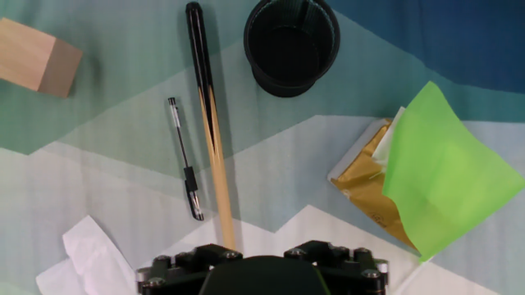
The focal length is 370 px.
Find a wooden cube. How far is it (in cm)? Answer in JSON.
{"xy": [38, 58], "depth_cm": 38.2}
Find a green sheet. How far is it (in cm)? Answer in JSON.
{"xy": [451, 181], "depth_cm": 39.2}
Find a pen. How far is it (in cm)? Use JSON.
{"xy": [190, 181], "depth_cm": 43.8}
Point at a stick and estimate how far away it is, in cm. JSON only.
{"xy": [198, 23], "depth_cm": 42.7}
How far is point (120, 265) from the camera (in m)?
0.445
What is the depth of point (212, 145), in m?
0.432
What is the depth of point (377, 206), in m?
0.400
